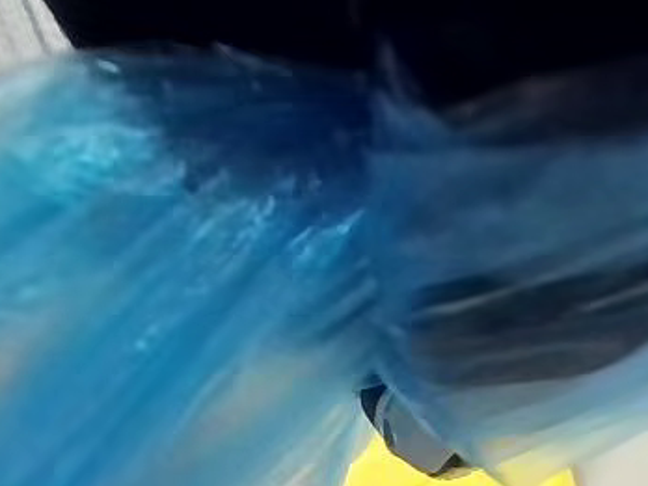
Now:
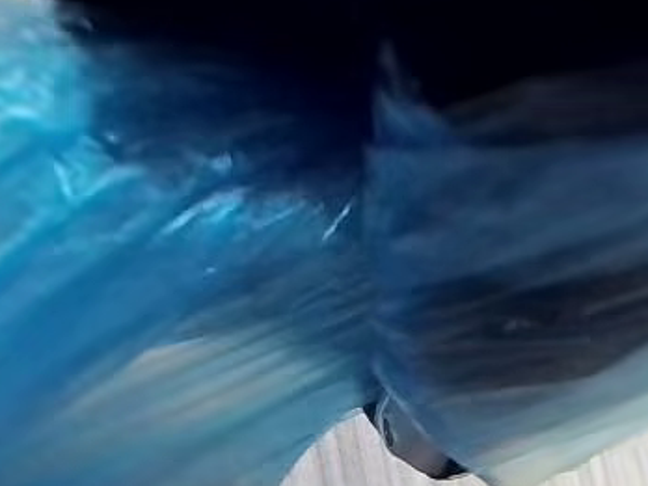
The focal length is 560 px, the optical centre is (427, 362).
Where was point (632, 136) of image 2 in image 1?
on the gripper
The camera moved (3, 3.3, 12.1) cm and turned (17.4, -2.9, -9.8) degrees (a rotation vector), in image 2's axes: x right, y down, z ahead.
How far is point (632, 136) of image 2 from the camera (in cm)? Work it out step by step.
Same point in image 1: it moves with the camera, so can't triangulate
Depth ≈ 7.4 cm
